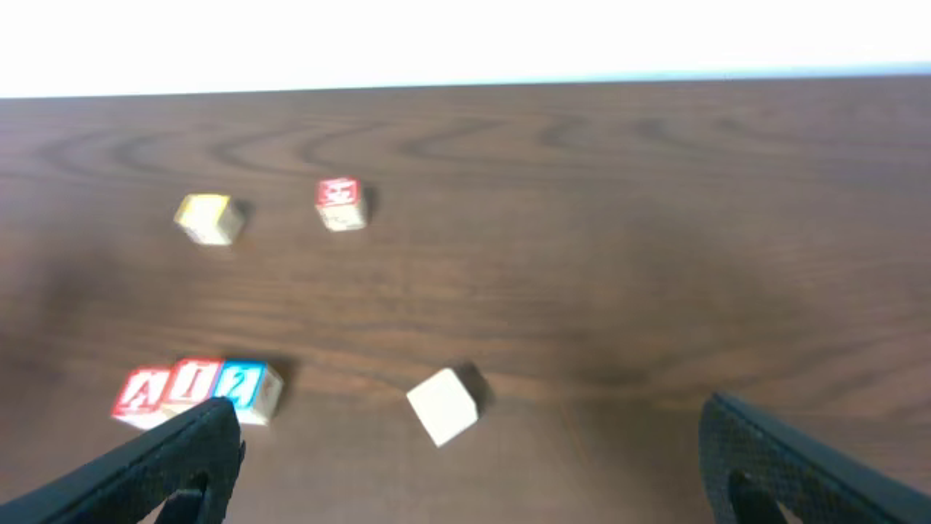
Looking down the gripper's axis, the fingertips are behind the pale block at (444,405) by 147 mm.
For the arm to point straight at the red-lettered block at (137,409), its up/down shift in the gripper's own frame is 135 mm down.
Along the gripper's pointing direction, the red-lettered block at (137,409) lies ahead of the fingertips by 153 mm.
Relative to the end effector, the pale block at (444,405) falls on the left.
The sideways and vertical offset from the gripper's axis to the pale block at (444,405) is 11 mm left and 123 mm down.
